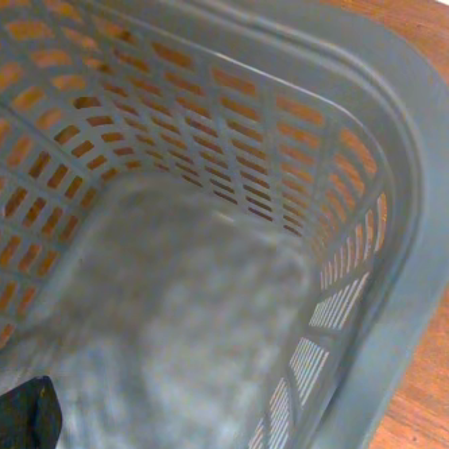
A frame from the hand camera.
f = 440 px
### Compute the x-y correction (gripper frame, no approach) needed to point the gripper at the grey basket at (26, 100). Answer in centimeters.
17.8cm left, 2.8cm up

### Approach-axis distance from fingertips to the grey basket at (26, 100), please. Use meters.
0.249m

